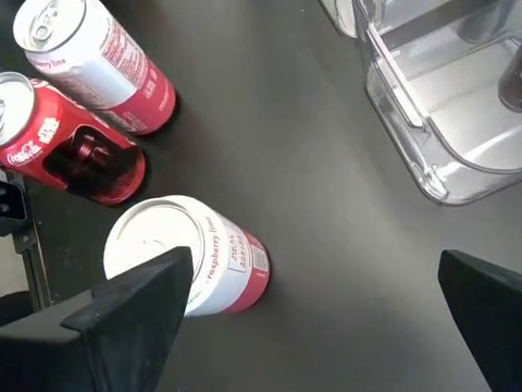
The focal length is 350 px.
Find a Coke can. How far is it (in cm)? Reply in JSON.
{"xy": [37, 134], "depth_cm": 22.1}
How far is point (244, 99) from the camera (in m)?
0.335
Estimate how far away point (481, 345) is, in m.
0.087
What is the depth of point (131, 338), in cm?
7.1
